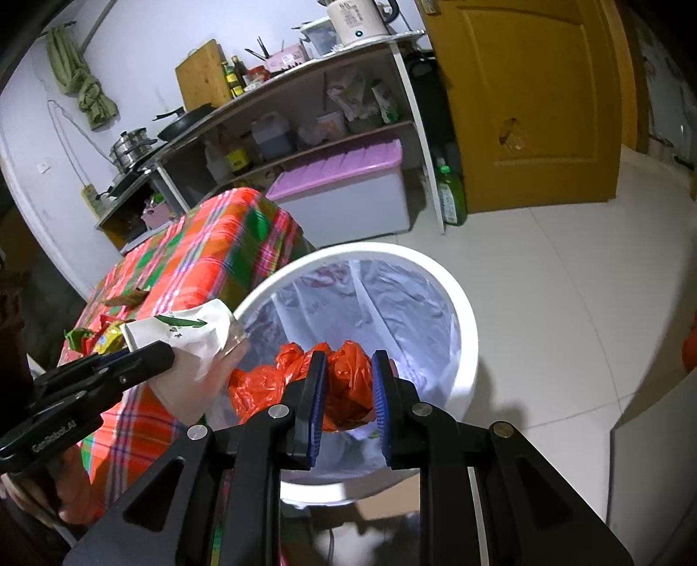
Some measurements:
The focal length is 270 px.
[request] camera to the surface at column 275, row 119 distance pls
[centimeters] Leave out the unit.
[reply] 94.8
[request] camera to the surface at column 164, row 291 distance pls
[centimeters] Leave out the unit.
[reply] 28.1
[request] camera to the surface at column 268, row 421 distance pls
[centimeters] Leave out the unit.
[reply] 7.1
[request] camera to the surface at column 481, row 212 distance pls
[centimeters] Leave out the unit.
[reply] 95.6
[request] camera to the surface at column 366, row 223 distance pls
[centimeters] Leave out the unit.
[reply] 101.4
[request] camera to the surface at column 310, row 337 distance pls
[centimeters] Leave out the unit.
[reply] 32.8
